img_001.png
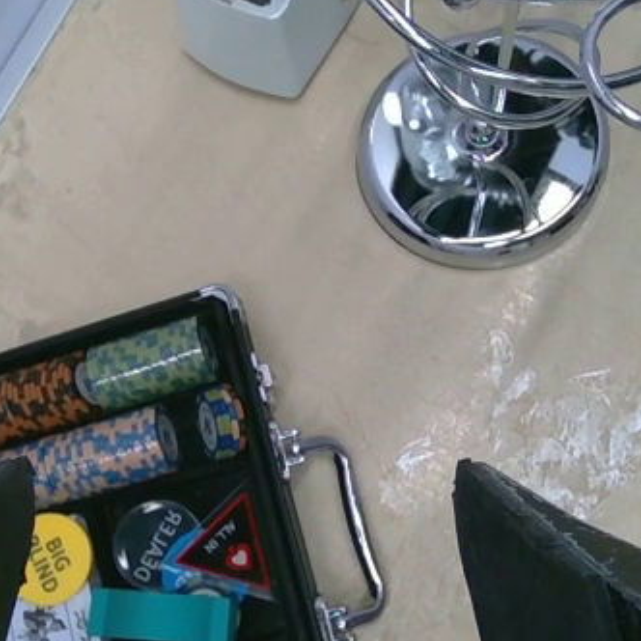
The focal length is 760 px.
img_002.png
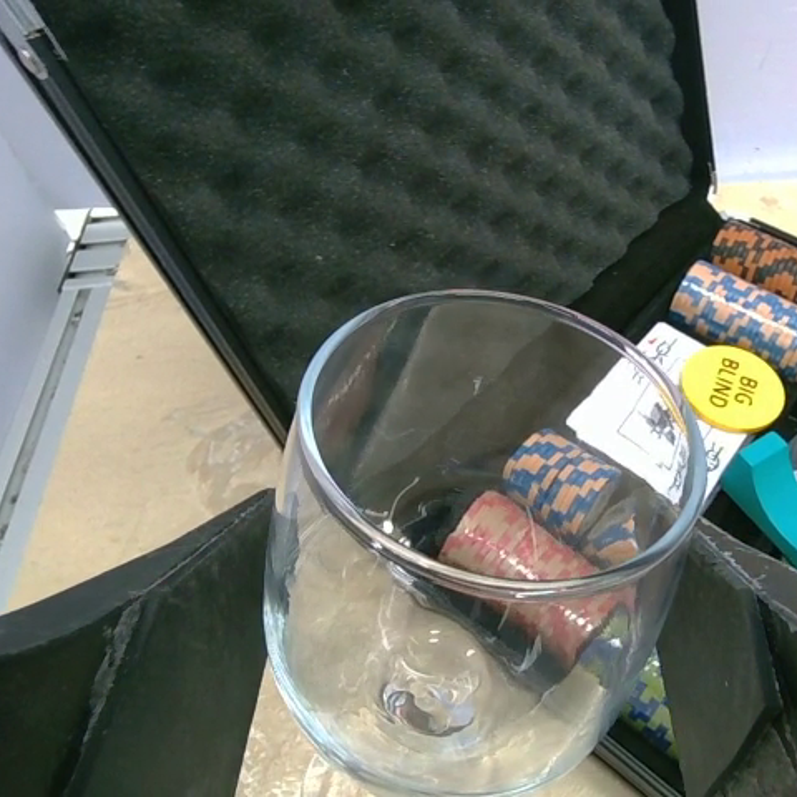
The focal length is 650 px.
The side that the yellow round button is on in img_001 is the left.
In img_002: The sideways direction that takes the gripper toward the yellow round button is right.
